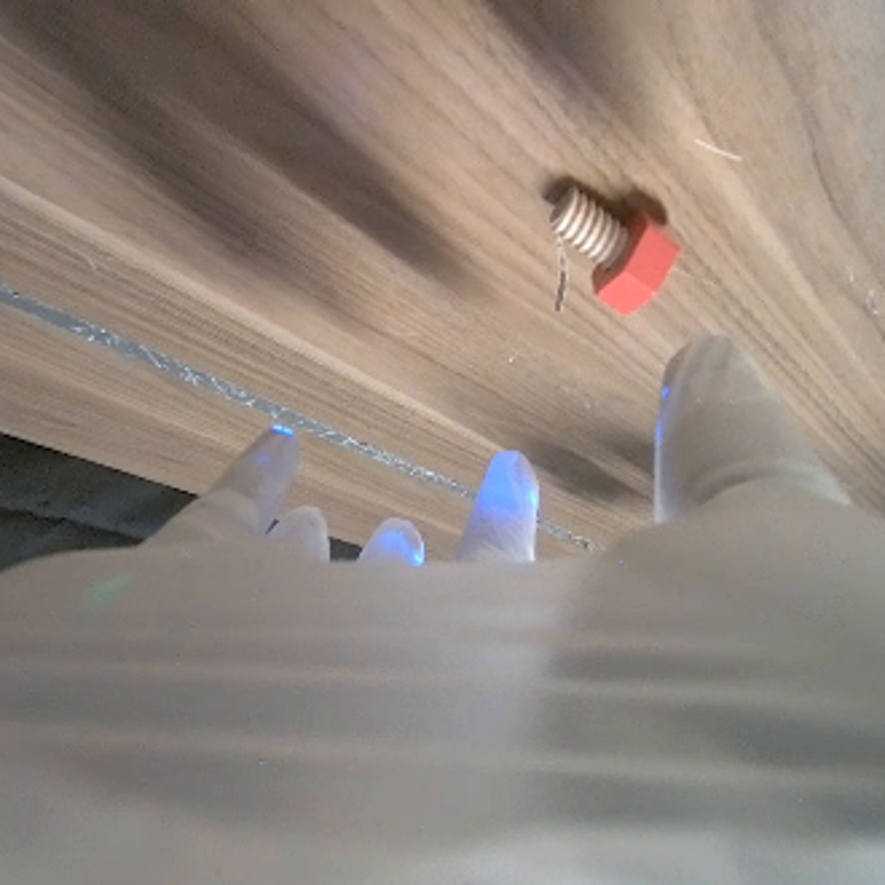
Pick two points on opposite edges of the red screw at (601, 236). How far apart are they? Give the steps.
Physical span: about 3.6 cm
Edges: (562, 200), (659, 289)
Apparent span = sqrt((659 - 562)^2 + (289 - 200)^2) = 132 px
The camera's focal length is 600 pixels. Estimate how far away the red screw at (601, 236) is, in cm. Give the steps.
Depth = focal length * physical span / apparent span = 600 * 3.6 / 132 = 16.4 cm
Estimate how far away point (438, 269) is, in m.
0.210
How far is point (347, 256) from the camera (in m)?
0.210
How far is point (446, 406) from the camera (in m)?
0.313
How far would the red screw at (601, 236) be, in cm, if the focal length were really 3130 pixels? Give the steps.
Depth = focal length * physical span / apparent span = 3130 * 3.6 / 132 = 85.4 cm
